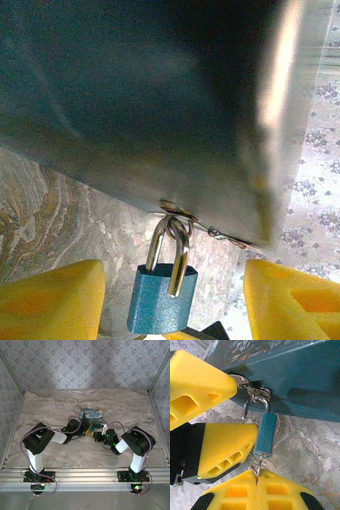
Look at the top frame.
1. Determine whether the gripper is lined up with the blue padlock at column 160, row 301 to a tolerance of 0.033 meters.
yes
